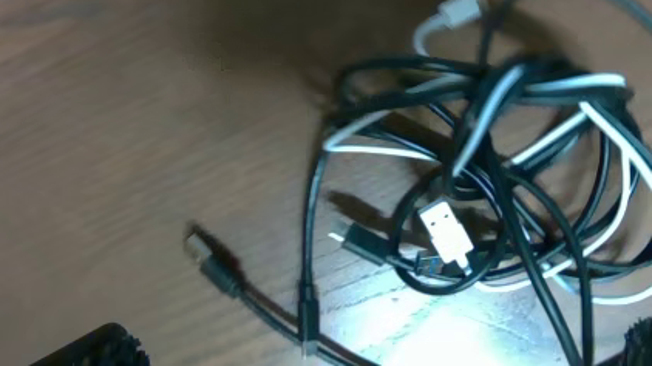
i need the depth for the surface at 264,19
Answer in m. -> ~0.232 m
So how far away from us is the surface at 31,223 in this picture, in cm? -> ~25.0 cm
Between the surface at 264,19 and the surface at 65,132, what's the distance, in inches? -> ~4.2 in
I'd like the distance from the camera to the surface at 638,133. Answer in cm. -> ~19.1 cm
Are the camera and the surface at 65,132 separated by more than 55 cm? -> no
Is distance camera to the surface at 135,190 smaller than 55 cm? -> yes
